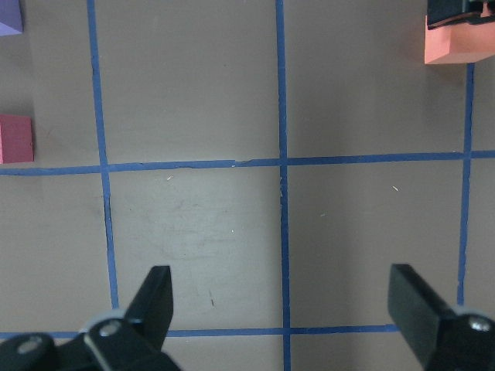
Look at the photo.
Tell me the end-effector-frame translation to the orange block at (462, 42). Measure in mm.
Right by 213 millimeters, then up by 142 millimeters, then forward by 278 millimeters
Is the pink-red block at (16, 134) found on the right side of the jaws from the camera's view?
No
how far do the fingers have to go forward to get to the pink-red block at (16, 134)
Measure in mm.
303 millimeters
